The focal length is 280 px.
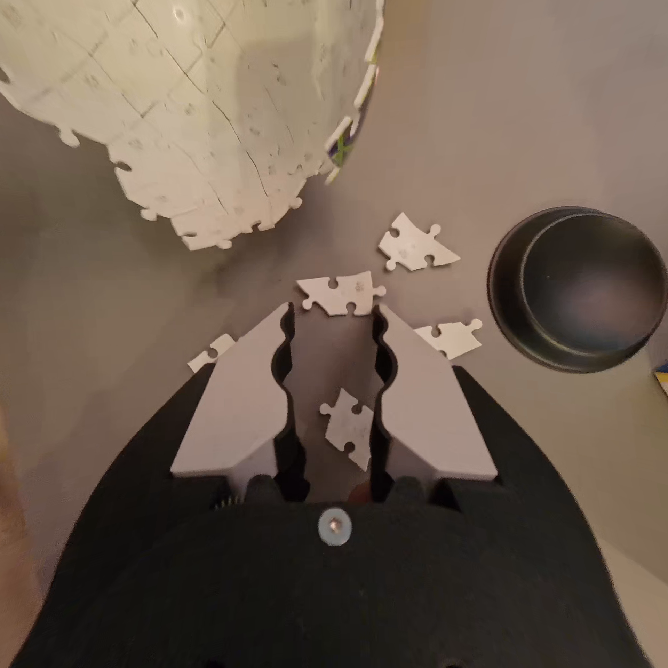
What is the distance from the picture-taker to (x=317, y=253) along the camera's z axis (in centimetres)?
15.9

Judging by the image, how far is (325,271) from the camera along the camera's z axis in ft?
0.518

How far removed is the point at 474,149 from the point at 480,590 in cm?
19.7

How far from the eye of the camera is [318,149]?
0.126 m

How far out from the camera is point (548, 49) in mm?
165

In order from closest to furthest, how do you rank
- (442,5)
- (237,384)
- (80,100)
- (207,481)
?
(207,481) → (237,384) → (80,100) → (442,5)

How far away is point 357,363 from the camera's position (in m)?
0.154

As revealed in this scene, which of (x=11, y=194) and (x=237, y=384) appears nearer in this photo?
(x=237, y=384)

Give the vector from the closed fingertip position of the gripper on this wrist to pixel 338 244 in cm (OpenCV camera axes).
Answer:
(0.2, -3.6, 0.6)

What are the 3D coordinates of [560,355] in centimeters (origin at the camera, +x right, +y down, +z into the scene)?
(11.6, 1.1, 14.4)

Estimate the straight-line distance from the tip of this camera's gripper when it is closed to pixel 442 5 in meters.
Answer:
0.195

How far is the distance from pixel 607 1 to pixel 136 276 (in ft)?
1.049

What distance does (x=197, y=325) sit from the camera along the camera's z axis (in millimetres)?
157

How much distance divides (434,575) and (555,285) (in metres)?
0.151

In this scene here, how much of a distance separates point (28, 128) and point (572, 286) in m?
0.319

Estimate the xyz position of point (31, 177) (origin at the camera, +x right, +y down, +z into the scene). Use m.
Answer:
(-0.178, -0.092, 0.165)

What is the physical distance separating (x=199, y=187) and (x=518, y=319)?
0.575ft

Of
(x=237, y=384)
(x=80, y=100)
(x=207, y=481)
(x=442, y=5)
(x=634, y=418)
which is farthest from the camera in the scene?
(x=442, y=5)

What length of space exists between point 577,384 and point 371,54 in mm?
175

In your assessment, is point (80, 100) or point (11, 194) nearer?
point (80, 100)

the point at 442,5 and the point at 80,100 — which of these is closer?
the point at 80,100

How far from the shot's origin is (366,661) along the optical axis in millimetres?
37

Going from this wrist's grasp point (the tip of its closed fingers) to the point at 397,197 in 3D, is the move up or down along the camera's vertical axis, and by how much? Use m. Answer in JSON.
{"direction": "up", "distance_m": 0.064}

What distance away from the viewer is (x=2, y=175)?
165 mm

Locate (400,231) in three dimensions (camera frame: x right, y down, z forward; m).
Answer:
(0.037, -0.057, 0.156)

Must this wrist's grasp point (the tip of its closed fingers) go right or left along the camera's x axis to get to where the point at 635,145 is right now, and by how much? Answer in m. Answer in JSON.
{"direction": "right", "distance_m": 0.171}

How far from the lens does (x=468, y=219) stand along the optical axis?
0.520ft
